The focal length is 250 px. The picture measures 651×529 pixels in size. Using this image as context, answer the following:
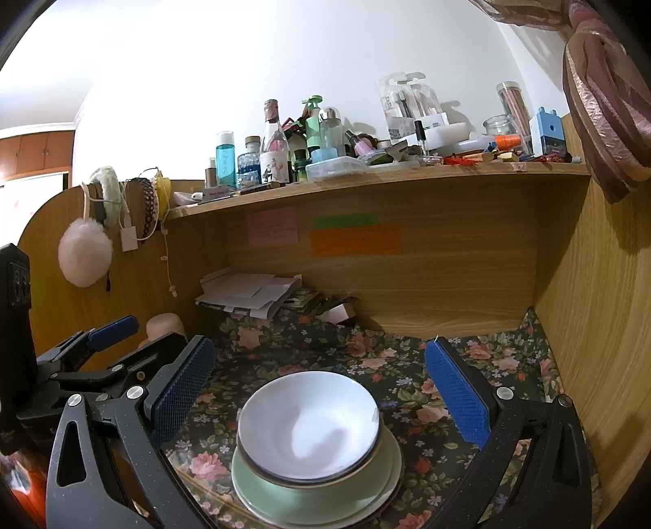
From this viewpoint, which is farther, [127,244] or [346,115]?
[346,115]

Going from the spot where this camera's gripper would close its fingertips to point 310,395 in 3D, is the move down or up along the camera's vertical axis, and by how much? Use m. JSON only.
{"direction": "down", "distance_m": 0.121}

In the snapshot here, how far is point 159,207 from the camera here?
1.405 ft

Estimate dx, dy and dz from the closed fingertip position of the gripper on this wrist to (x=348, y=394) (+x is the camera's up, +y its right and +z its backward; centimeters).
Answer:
(-10.9, 3.4, -13.8)

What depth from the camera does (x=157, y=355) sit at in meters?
0.113

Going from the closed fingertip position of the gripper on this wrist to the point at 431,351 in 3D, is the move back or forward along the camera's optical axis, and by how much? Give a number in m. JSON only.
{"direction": "back", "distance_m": 0.027}

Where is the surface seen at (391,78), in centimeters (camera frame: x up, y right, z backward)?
(37.9, 14.4, -37.7)

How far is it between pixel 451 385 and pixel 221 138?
1.918 feet

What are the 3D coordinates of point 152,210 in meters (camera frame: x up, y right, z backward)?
(0.117, -0.330, -0.412)

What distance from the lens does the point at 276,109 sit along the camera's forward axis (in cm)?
36.6

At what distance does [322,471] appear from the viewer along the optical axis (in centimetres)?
19.4

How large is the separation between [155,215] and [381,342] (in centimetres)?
54.7

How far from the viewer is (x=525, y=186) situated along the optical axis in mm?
362

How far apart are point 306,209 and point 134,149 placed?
91.0 cm

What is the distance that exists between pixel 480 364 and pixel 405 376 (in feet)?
0.530

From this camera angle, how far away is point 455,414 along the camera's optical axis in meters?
0.074

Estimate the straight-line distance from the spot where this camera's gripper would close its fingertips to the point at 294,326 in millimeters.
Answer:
383

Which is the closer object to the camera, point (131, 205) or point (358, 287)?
point (131, 205)

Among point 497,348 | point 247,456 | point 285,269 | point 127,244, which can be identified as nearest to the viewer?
point 247,456

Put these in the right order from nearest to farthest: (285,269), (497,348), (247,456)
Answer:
(247,456), (497,348), (285,269)

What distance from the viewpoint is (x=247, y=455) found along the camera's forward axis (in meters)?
0.190

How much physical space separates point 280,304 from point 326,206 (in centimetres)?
23.7

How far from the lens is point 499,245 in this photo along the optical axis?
0.422 m

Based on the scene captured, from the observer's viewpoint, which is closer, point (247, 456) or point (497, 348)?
point (247, 456)

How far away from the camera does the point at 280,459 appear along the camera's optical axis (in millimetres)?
209

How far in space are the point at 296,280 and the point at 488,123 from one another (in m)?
0.505

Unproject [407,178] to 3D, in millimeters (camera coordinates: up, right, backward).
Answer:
(110, 107, -277)
